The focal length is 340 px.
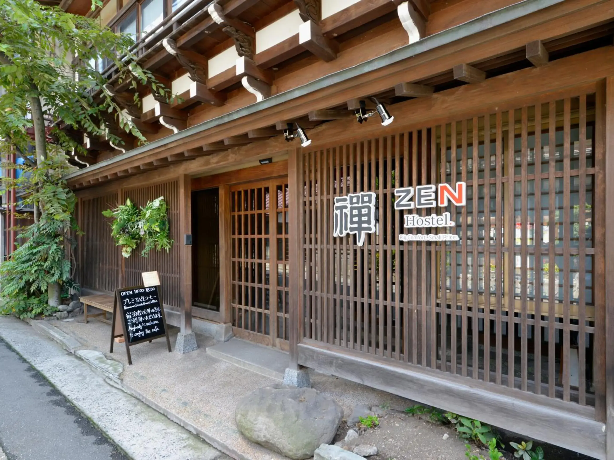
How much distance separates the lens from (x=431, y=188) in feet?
10.2

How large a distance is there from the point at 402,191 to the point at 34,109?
28.9ft

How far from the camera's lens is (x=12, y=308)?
8364mm

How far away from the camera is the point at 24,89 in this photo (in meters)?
7.10

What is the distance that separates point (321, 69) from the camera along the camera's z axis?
12.8ft

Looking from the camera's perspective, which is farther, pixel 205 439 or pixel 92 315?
pixel 92 315

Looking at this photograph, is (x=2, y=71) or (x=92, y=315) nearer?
(x=2, y=71)

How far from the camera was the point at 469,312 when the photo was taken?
2967 mm

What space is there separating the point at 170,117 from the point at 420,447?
562cm

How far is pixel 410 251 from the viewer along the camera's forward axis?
3303mm

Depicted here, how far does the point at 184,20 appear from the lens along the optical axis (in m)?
4.71

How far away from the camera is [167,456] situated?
316cm

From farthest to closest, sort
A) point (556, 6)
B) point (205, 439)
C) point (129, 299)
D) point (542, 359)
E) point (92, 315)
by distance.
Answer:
point (92, 315)
point (129, 299)
point (542, 359)
point (205, 439)
point (556, 6)

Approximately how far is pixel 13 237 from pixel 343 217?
43.8ft

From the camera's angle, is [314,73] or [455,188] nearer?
[455,188]

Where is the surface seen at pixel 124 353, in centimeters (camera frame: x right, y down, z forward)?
(-310, 210, 577)

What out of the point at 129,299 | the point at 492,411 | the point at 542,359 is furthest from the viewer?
the point at 129,299

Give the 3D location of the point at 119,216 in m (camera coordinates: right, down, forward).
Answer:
(-3.75, -0.28, 6.81)

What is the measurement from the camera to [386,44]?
10.9ft

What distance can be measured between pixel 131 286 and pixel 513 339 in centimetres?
739

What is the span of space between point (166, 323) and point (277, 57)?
4834 millimetres

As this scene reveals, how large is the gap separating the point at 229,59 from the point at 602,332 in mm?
4942

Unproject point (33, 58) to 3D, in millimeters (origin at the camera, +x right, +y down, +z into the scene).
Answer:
(-5265, -3316, 6568)
